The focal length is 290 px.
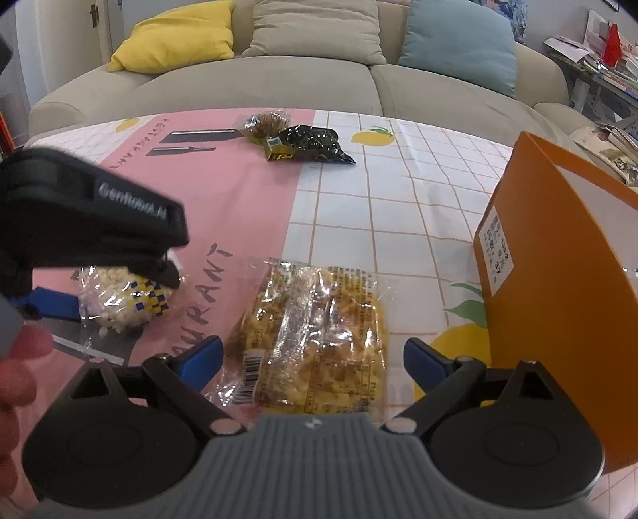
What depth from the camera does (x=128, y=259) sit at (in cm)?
11.4

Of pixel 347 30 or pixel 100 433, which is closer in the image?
pixel 100 433

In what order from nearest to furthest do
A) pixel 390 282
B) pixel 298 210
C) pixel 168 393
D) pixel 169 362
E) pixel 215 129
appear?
1. pixel 168 393
2. pixel 169 362
3. pixel 390 282
4. pixel 298 210
5. pixel 215 129

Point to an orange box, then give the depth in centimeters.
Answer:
[558, 280], 11.5 centimeters

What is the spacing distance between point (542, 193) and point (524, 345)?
91 mm

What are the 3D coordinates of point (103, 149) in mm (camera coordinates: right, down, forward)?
(-337, -193, 364)

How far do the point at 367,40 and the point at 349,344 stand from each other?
1.000 m

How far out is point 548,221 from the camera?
0.422ft

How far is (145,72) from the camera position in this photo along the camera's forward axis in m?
0.718

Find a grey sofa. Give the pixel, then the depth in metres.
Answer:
(319,80), 0.576 metres

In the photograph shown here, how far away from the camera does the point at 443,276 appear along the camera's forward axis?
0.720 ft

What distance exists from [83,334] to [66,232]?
0.426 feet

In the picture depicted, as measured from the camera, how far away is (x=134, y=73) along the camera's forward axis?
2.291 ft

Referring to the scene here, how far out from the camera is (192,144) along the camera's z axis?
13.82 inches

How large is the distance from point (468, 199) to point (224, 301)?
0.890 ft

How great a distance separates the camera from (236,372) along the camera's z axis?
0.143 metres

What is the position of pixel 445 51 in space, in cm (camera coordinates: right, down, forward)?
(45.2, -75.0, 75.3)

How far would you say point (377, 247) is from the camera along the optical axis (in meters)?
0.236

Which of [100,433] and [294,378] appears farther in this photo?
[294,378]
